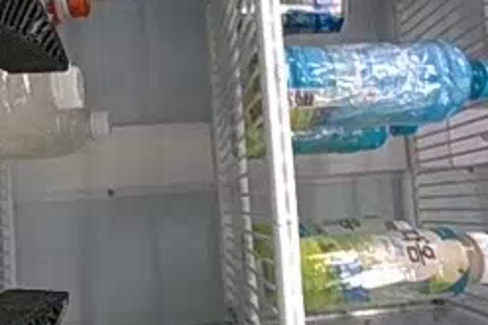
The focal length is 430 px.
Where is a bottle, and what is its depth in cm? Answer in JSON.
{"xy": [372, 85], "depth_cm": 31.5}
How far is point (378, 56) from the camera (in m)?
0.319
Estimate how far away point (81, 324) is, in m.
0.573
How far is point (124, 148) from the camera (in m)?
0.584
